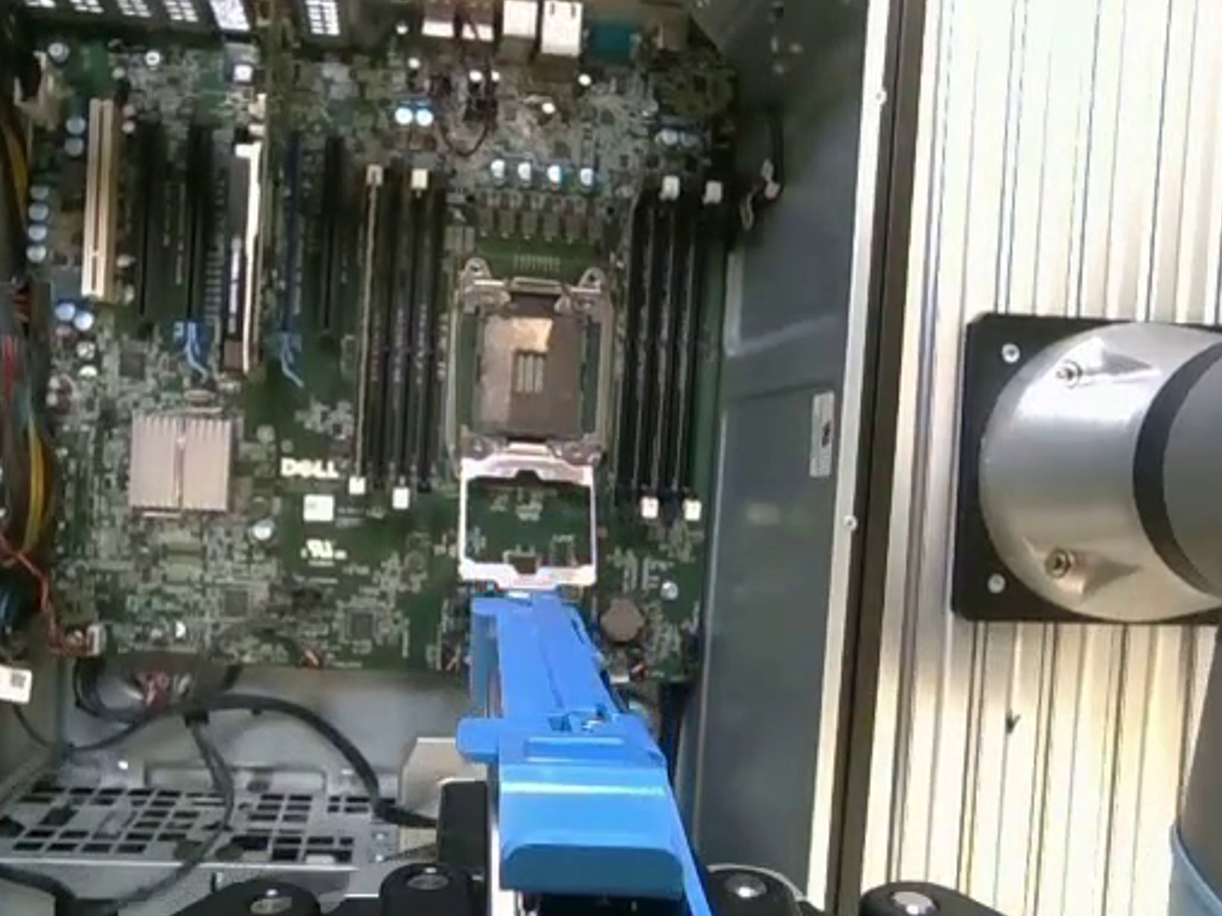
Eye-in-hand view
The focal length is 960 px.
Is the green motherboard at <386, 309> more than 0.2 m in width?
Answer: Yes
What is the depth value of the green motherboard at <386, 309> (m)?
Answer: 0.446
